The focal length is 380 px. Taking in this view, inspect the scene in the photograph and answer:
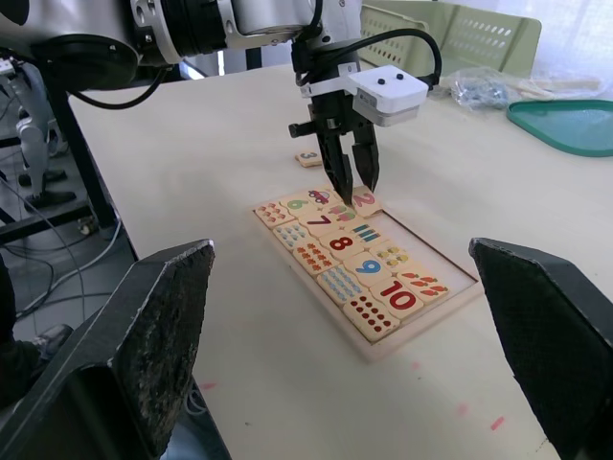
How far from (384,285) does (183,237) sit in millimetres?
188

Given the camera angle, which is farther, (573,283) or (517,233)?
(517,233)

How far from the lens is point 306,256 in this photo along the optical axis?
0.324 meters

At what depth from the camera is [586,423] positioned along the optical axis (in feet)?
0.202

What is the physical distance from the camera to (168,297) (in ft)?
0.235

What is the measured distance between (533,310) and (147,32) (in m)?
0.315

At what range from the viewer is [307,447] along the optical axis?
0.680ft

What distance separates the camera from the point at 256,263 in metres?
0.323

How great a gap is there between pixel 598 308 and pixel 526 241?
32.4cm

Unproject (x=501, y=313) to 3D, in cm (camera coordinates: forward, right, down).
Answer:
(8.8, 4.6, 2.0)

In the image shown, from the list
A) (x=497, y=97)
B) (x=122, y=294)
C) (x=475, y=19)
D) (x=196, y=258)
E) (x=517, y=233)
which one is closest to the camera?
(x=122, y=294)

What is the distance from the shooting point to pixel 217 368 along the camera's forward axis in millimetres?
245

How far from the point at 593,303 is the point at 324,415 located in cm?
19.0

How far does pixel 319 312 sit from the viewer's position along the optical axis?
0.281 meters

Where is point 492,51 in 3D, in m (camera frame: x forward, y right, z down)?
(0.744, 0.379, -0.361)

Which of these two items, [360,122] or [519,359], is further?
[360,122]

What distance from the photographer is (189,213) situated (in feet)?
1.245

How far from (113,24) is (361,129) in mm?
216

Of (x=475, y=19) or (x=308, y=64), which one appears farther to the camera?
(x=475, y=19)

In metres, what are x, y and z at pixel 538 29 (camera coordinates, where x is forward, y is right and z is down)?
(0.661, 0.421, -0.362)

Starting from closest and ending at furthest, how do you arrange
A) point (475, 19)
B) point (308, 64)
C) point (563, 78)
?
point (308, 64) < point (563, 78) < point (475, 19)

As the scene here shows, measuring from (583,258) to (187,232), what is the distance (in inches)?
14.27

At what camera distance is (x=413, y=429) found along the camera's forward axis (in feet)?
0.703
